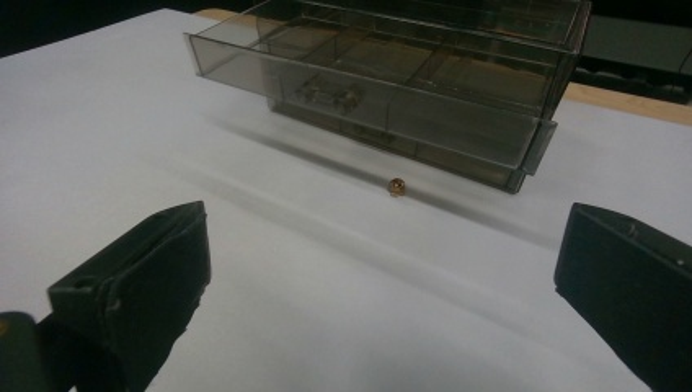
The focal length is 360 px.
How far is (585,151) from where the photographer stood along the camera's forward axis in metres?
0.307

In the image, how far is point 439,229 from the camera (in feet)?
0.784

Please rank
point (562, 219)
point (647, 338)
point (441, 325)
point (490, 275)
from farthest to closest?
point (562, 219), point (490, 275), point (441, 325), point (647, 338)

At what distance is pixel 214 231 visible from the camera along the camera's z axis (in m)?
0.236

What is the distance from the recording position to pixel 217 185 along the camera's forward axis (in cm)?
27.0

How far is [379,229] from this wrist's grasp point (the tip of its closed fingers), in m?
0.128

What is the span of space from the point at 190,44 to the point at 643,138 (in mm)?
389

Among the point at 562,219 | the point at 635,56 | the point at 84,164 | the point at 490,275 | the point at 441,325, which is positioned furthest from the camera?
the point at 635,56

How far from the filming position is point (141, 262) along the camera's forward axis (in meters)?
0.062

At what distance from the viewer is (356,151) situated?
30.3 centimetres

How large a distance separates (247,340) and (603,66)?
2.094 metres

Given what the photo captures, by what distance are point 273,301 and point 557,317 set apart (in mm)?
157

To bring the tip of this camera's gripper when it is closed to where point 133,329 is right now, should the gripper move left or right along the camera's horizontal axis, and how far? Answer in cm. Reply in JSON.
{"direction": "left", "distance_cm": 4.5}

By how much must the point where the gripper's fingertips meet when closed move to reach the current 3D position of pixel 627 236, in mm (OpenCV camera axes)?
(49, 2, -41)

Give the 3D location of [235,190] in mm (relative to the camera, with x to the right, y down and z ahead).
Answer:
(-82, -4, 266)

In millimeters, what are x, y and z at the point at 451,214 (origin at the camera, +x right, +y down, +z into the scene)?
(74, 13, 249)

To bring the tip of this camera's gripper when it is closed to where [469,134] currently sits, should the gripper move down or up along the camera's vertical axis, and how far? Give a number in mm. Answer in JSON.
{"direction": "up", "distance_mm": 37}

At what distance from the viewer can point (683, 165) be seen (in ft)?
0.958

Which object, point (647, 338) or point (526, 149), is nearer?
point (647, 338)

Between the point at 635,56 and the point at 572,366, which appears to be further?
the point at 635,56

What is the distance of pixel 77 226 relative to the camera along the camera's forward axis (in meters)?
0.238

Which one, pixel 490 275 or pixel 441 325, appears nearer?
pixel 441 325

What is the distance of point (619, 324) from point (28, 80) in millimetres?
550

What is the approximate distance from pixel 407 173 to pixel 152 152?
213 millimetres

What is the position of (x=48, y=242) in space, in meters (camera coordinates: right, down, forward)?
(-0.192, 0.030, 0.227)

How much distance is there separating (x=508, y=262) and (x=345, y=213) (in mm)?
110

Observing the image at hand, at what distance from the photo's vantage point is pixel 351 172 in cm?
28.2
